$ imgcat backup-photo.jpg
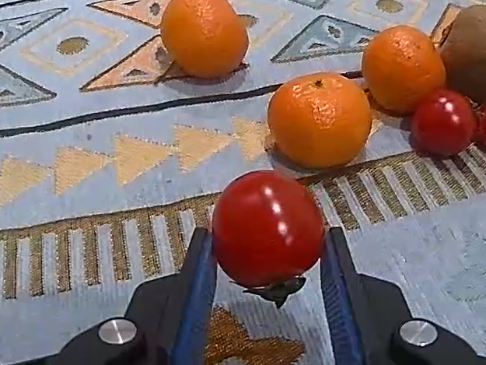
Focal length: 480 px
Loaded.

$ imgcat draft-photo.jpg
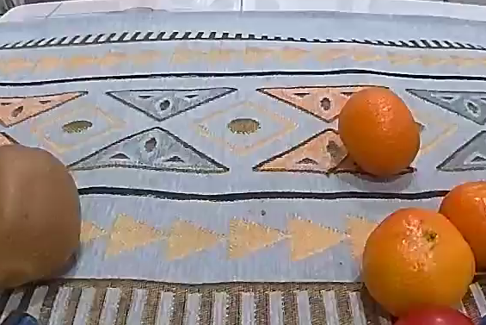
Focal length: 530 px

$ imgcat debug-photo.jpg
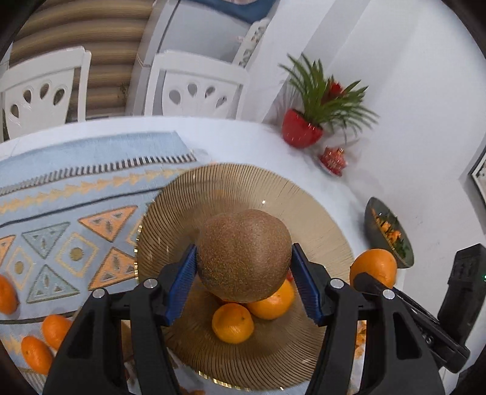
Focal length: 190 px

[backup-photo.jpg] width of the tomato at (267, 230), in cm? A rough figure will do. The real width of the tomato at (267, 230) is roughly 3 cm.
